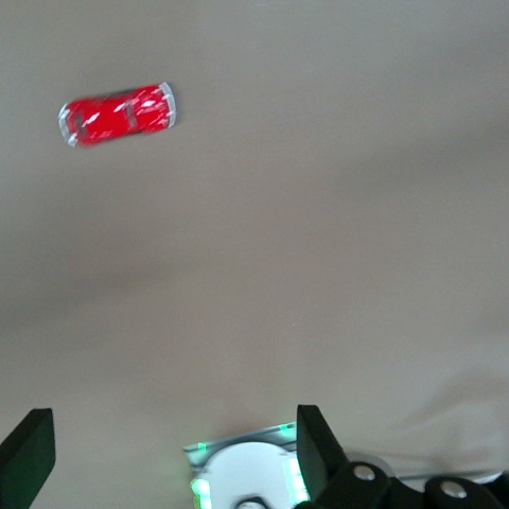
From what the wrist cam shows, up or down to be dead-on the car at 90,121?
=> In the picture, up.
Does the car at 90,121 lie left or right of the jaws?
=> Confirmed: left.
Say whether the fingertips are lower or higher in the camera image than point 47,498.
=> In the camera image, the fingertips appear higher than point 47,498.
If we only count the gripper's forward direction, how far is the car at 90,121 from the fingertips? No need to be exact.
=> The car at 90,121: 268 mm.
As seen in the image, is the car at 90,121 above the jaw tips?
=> Yes.
